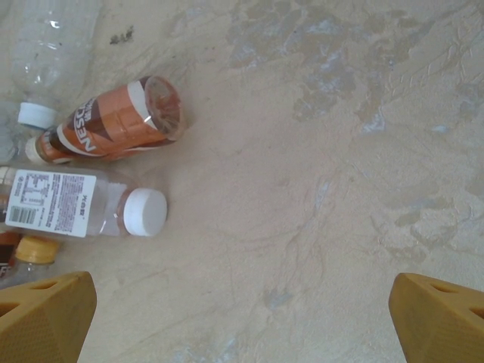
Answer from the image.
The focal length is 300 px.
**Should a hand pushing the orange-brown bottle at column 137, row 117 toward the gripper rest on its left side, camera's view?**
Yes

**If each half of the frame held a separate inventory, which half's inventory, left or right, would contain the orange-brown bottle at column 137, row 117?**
Left

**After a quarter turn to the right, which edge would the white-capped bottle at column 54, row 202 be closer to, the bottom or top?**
Top

